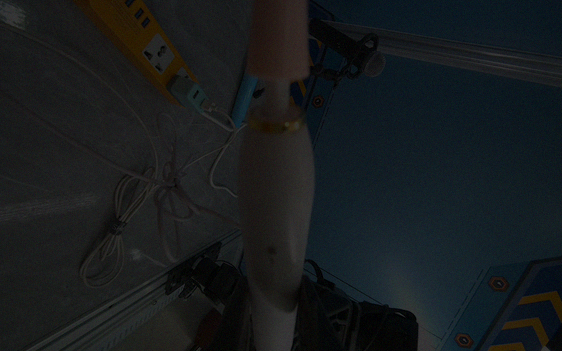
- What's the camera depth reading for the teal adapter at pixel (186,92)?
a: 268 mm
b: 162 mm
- a
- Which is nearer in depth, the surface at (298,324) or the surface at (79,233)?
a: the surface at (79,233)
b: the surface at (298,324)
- b
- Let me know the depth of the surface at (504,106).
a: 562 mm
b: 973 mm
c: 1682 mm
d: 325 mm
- a
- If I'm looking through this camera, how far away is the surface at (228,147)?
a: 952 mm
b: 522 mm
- b
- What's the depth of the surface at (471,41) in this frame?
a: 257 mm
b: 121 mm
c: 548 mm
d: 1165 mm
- c
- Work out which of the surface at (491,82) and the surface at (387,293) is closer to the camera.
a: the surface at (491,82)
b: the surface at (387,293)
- a
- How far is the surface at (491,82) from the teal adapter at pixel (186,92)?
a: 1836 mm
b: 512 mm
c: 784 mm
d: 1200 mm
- c
